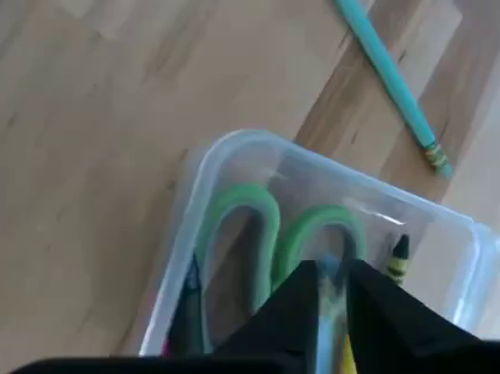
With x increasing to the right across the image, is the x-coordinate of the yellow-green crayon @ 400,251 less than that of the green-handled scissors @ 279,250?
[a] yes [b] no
b
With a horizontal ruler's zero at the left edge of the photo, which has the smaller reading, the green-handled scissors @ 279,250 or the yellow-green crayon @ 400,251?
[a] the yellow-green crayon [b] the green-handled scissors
b
